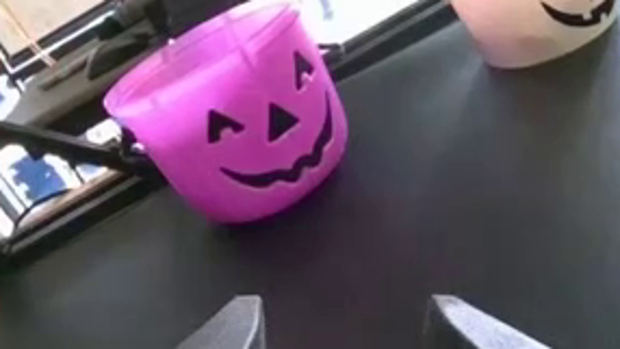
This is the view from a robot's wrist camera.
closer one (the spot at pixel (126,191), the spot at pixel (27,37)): the spot at pixel (126,191)
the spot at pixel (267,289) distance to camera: 0.457 metres
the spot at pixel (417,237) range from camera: 0.426 metres
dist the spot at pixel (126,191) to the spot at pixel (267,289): 0.338 metres
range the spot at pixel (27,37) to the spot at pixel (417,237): 3.172 metres
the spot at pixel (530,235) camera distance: 0.376 metres
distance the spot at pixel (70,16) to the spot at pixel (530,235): 3.138 metres
